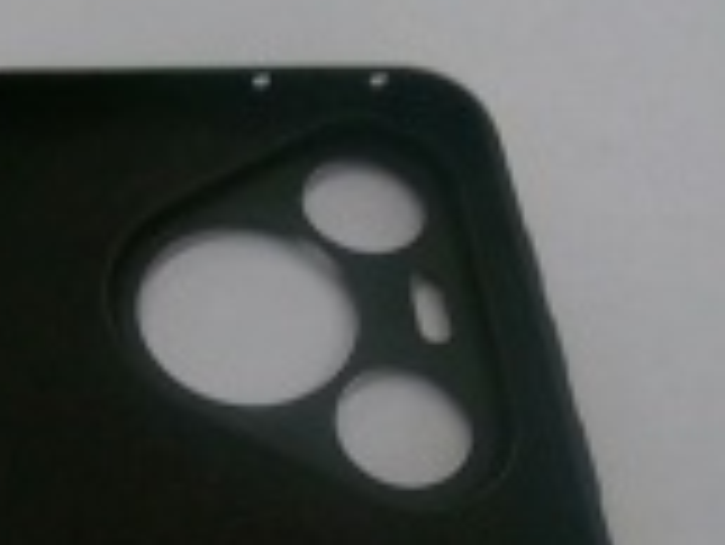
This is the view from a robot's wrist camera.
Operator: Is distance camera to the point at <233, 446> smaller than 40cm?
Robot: Yes.
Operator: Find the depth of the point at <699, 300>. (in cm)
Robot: 18.0
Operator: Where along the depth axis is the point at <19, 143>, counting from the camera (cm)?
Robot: 17.1
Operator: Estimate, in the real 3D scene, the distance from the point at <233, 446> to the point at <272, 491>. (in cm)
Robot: 0.8
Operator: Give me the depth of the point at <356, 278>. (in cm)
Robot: 16.9
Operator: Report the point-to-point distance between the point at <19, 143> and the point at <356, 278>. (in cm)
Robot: 5.2
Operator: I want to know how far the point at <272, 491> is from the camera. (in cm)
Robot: 14.6
